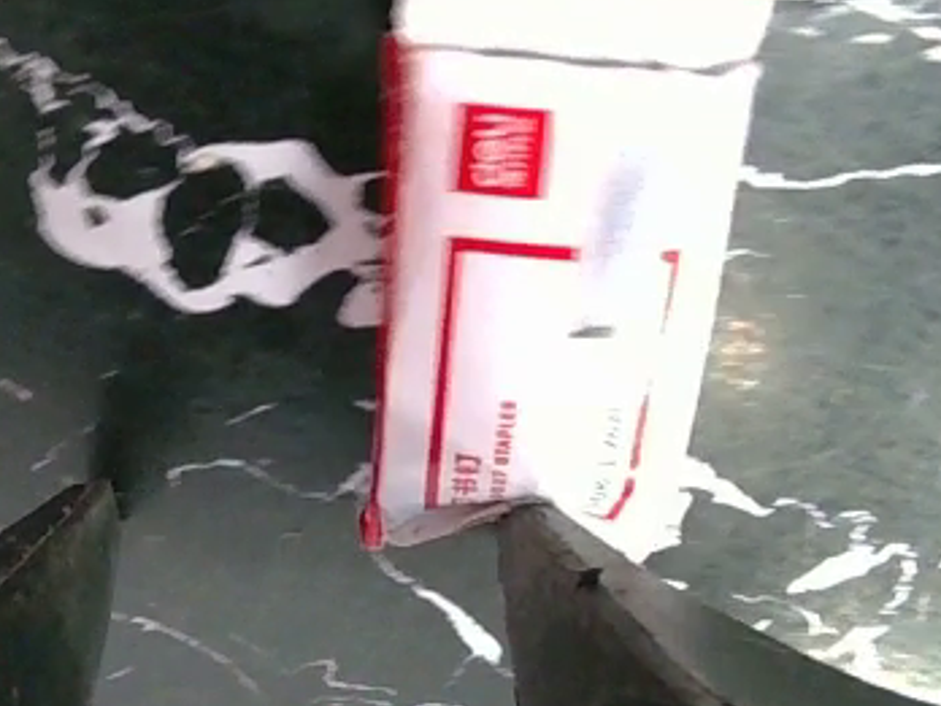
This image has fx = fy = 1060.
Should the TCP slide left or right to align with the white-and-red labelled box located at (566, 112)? right
